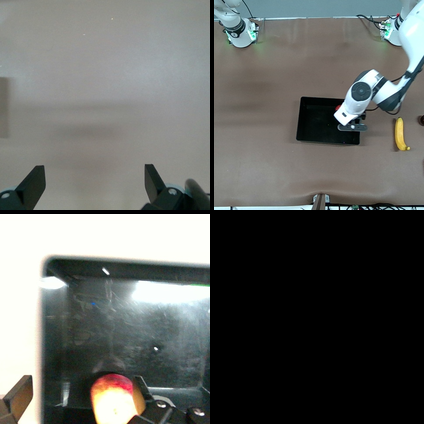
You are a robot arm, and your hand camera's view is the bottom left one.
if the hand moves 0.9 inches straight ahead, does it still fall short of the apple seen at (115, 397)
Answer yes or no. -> yes
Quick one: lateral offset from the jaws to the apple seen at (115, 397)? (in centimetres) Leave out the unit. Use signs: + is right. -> 3.8
